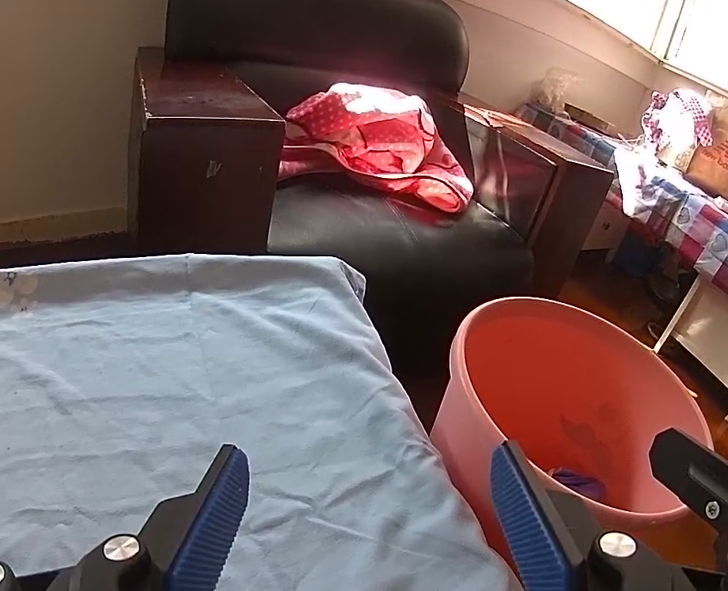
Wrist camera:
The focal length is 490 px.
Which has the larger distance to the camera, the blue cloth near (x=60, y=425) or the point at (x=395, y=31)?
the point at (x=395, y=31)
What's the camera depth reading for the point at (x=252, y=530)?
approximately 22.1 centimeters
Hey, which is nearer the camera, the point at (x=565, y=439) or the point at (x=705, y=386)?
the point at (x=565, y=439)
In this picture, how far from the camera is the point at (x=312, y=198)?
approximately 83.4 centimeters
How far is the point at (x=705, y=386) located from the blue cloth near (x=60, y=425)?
approximately 171.0 centimeters
